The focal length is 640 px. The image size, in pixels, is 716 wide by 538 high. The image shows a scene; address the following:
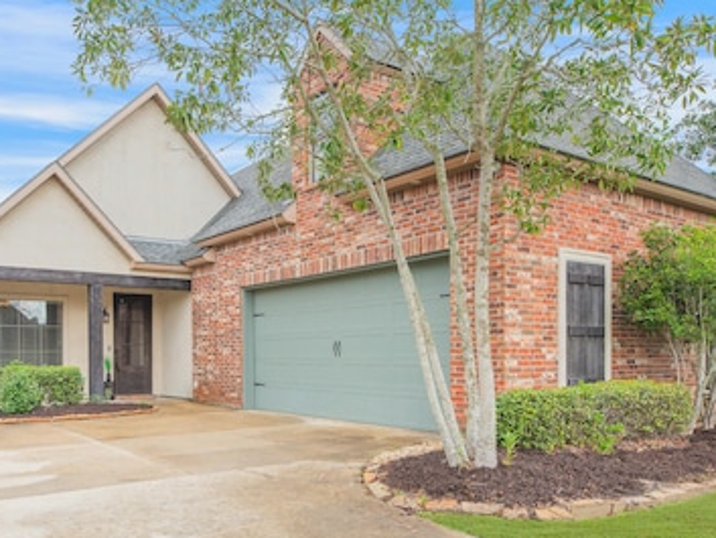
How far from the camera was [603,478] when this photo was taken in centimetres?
577

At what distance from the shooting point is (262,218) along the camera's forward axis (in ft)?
39.2

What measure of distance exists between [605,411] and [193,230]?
37.4 ft

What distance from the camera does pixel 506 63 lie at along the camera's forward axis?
19.8 feet

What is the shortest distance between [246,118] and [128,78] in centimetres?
125

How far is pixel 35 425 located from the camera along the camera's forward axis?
9609mm

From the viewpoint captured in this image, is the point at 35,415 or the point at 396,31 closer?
the point at 396,31

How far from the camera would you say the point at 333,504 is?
5037 millimetres

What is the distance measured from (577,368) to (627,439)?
1376mm

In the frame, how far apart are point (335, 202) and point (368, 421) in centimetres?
342

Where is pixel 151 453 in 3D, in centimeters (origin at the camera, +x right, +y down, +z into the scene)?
(-239, 213, 710)

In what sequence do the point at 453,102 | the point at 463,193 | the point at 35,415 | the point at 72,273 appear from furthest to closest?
the point at 72,273 > the point at 35,415 > the point at 463,193 > the point at 453,102

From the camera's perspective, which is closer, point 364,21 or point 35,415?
point 364,21

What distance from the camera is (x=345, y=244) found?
32.9 feet

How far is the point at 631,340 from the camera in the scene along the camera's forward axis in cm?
961

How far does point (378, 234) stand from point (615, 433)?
13.2ft

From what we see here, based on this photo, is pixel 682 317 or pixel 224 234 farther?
pixel 224 234

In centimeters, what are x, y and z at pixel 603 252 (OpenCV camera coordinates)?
(327, -20, 922)

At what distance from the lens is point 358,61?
20.9 ft

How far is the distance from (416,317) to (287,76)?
2.73 m

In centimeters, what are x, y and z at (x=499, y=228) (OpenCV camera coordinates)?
(166, -47, 801)

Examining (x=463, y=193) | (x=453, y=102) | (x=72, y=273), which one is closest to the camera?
(x=453, y=102)

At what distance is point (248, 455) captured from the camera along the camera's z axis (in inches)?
277
